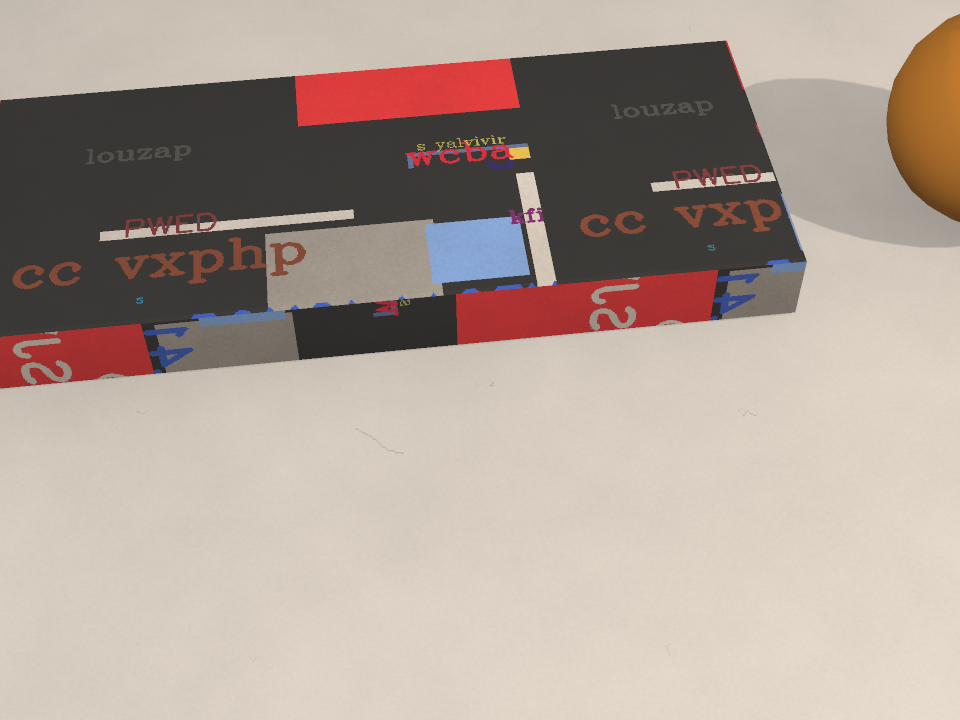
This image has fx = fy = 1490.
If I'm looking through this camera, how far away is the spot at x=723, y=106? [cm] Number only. 40.9
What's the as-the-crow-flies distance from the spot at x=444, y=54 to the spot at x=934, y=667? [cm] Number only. 23.7
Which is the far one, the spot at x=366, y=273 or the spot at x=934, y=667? spot at x=366, y=273
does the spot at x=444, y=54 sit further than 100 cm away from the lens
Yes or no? no
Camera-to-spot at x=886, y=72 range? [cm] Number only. 45.0
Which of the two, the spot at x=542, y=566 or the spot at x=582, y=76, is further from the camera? spot at x=582, y=76
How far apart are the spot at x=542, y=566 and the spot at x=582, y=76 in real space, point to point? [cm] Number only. 15.0
